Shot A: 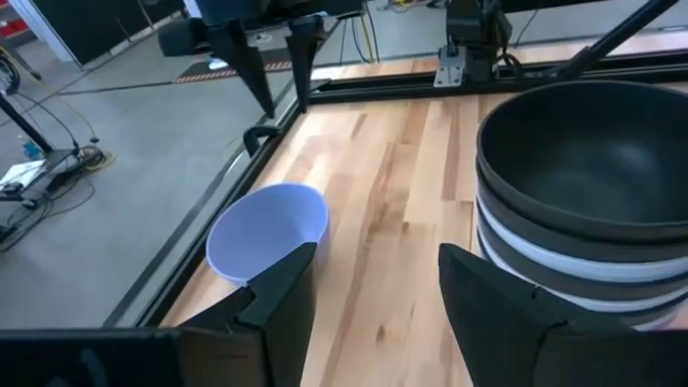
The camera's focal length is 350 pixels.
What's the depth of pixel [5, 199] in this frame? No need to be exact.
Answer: 9 feet
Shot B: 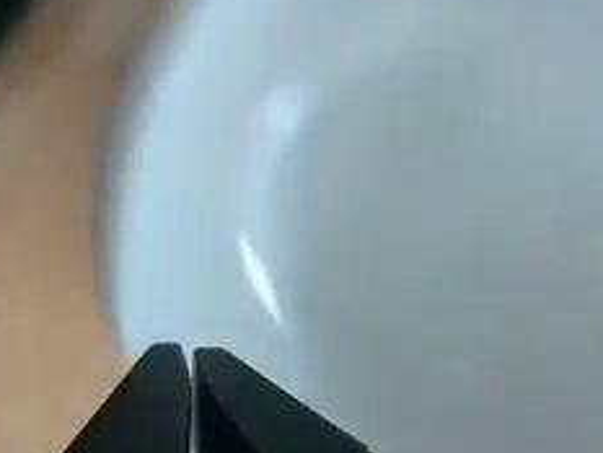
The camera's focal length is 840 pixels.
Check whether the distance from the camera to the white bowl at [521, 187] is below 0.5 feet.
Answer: no
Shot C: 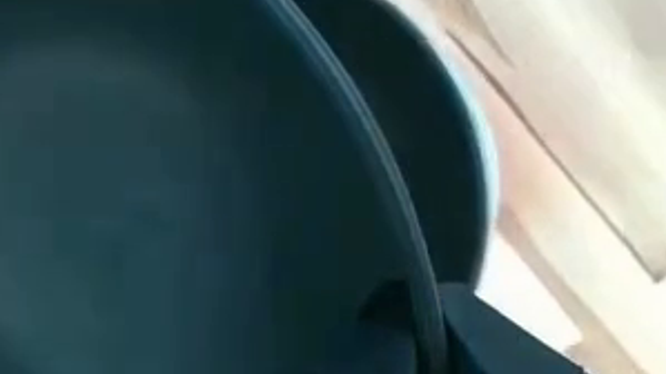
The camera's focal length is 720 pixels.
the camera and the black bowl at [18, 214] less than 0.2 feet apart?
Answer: no
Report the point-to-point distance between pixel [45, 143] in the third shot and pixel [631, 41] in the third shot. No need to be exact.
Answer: 1 foot
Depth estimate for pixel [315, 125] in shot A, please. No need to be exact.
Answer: 2 feet
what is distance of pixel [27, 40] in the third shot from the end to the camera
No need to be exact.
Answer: 16 feet
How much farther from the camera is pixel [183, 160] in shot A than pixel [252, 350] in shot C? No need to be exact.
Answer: 8 feet
